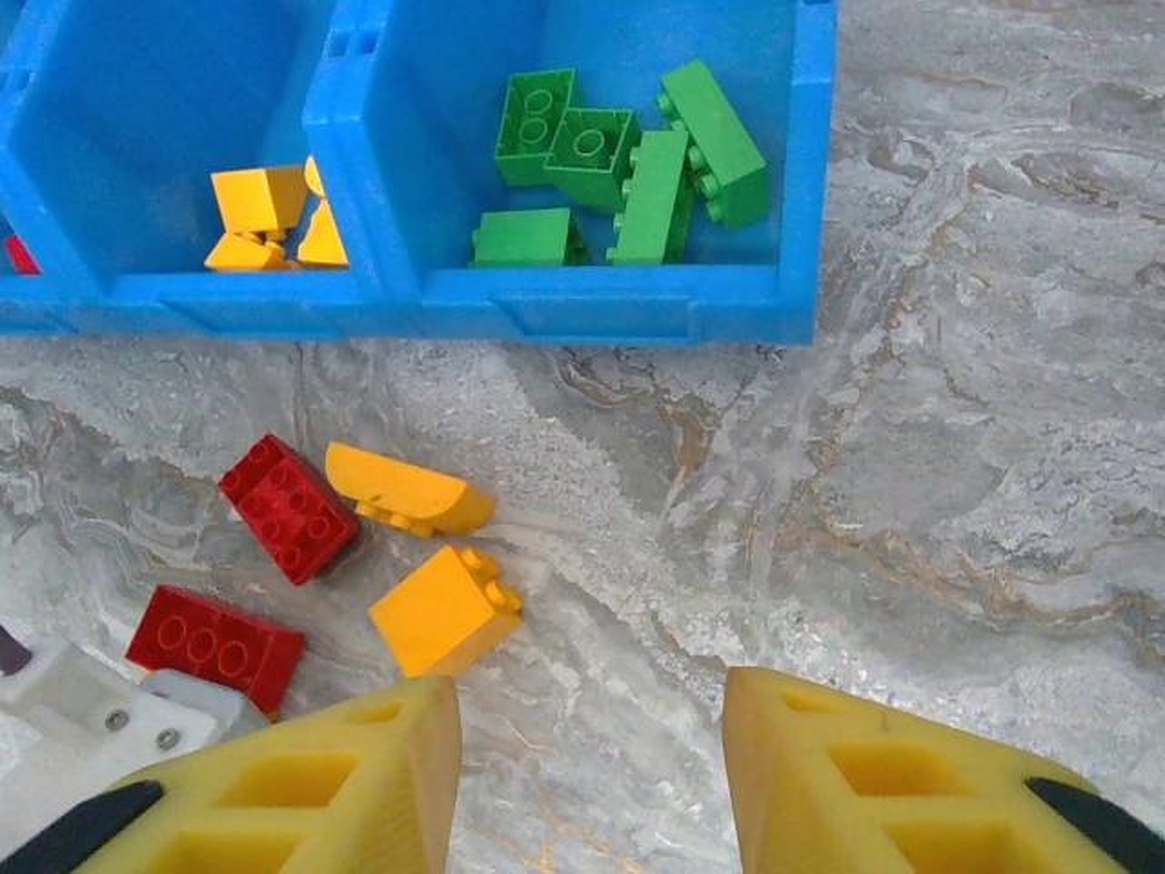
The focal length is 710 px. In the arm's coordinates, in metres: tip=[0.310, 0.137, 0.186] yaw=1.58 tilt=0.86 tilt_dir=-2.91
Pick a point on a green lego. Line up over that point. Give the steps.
Green lego: at (730, 168)
Spot straight below the gripper: (715, 717)
Gap right in the picture ≈ 0.028 m
Gap up in the picture ≈ 0.196 m
Picture right, in the arm's axes = (cos(yaw), sin(yaw)) = (cos(1.58), sin(1.58)) = (-0.009, 1.000)
Picture up, in the arm's axes = (-sin(yaw), cos(yaw)) = (-1.000, -0.009)
Move = gap right · picture right + gap up · picture up = 0.028 · (-0.009, 1.000) + 0.196 · (-1.000, -0.009) = (-0.196, 0.026) m
Target = tip + move = (0.310, 0.137) + (-0.196, 0.026) = (0.114, 0.163) m
Length of the move = √((-0.196)² + 0.026²) = 0.198 m
Lined up before the move (within 0.02 m)? 0.198 ≥ 0.02, so no
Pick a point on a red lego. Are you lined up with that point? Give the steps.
Red lego: at (284, 501)
Spot straight below the gripper: (715, 717)
Gap right in the picture ≈ -0.166 m
Gap up in the picture ≈ 0.087 m
Picture right, in the arm's axes = (cos(yaw), sin(yaw)) = (cos(1.58), sin(1.58)) = (-0.009, 1.000)
Picture up, in the arm's axes = (-sin(yaw), cos(yaw)) = (-1.000, -0.009)
Move = gap right · picture right + gap up · picture up = -0.166 · (-0.009, 1.000) + 0.087 · (-1.000, -0.009) = (-0.086, -0.167) m
Target = tip + move = (0.310, 0.137) + (-0.086, -0.167) = (0.224, -0.030) m
Length of the move = √((-0.086)² + (-0.167)²) = 0.188 m
Lined up (within 0.02 m)? 0.188 ≥ 0.02, so no
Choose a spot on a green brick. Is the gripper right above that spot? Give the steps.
Green brick: at (652, 223)
Spot straight below the gripper: (715, 717)
Gap right in the picture ≈ -0.004 m
Gap up in the picture ≈ 0.177 m
Picture right, in the arm's axes = (cos(yaw), sin(yaw)) = (cos(1.58), sin(1.58)) = (-0.009, 1.000)
Picture up, in the arm's axes = (-sin(yaw), cos(yaw)) = (-1.000, -0.009)
Move = gap right · picture right + gap up · picture up = -0.004 · (-0.009, 1.000) + 0.177 · (-1.000, -0.009) = (-0.177, -0.006) m
Target = tip + move = (0.310, 0.137) + (-0.177, -0.006) = (0.133, 0.131) m
Length of the move = √((-0.177)² + (-0.006)²) = 0.177 m
Lined up (within 0.02 m)? 0.177 ≥ 0.02, so no
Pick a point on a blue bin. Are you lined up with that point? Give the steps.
Blue bin: at (131, 99)
Spot straight below the gripper: (715, 717)
Gap right in the picture ≈ -0.225 m
Gap up in the picture ≈ 0.258 m
Picture right, in the arm's axes = (cos(yaw), sin(yaw)) = (cos(1.58), sin(1.58)) = (-0.009, 1.000)
Picture up, in the arm's axes = (-sin(yaw), cos(yaw)) = (-1.000, -0.009)
Move = gap right · picture right + gap up · picture up = -0.225 · (-0.009, 1.000) + 0.258 · (-1.000, -0.009) = (-0.256, -0.227) m
Target = tip + move = (0.310, 0.137) + (-0.256, -0.227) = (0.054, -0.090) m
Length of the move = √((-0.256)² + (-0.227)²) = 0.342 m
Lined up (within 0.02 m)? 0.342 ≥ 0.02, so no
